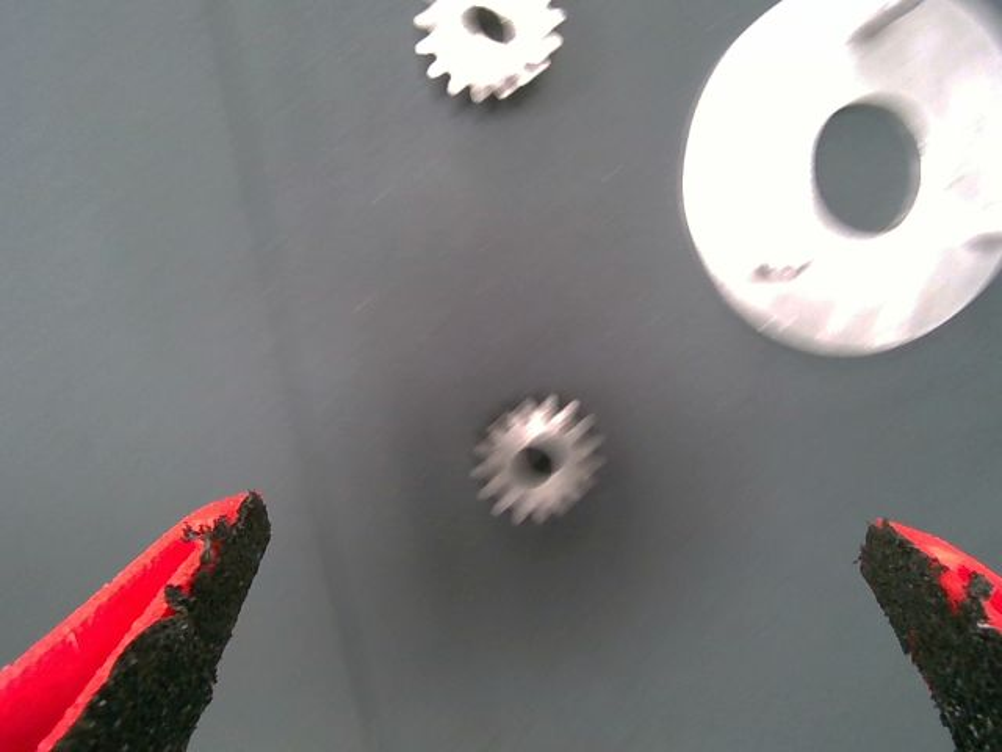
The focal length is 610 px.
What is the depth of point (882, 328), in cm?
23.3
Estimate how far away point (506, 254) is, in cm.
21.9
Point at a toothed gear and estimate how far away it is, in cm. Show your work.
Location: (481, 63)
Edge pixels: (417, 50), (555, 50)
Apparent span = 555 − 417 = 138 px
Actual span ≈ 4.6 cm
Depth = focal length × actual span / apparent span = 610 × 4.6 / 138 = 20.3 cm
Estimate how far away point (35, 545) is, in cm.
22.0
